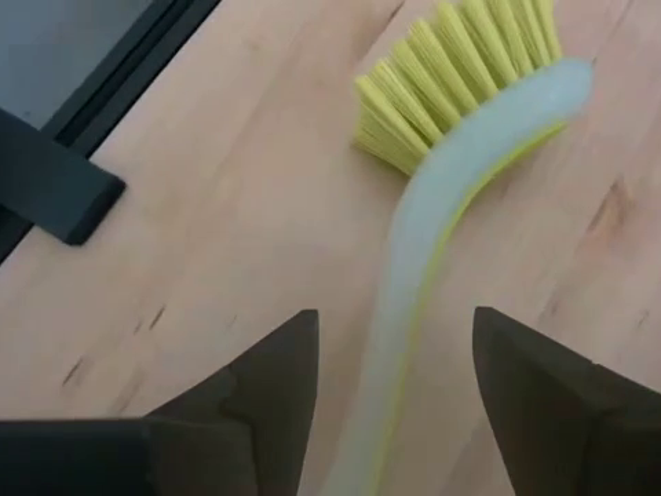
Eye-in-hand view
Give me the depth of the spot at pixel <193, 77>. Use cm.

15.6 centimetres.

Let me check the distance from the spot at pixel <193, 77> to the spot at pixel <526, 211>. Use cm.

12.0 centimetres.

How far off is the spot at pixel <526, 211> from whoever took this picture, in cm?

13.9 centimetres.

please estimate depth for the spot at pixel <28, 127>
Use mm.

146 millimetres.

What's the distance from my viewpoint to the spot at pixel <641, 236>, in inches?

5.3 inches.

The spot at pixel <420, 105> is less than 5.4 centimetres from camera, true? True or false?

False.

